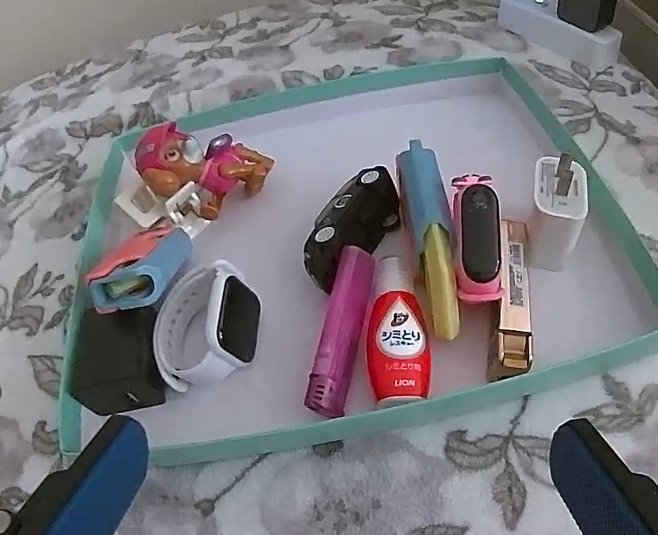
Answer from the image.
### What's the distance to the surface at (538, 393) from the camera position (cm)? Return JSON.
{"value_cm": 20.4}

### Distance, the surface at (120, 485) to the surface at (438, 500) (cm)? Return JSON.
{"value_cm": 14.1}

### Report the point-to-point distance between the surface at (590, 524) and the surface at (116, 46). In cm, please. Return JSON.
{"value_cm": 63.7}

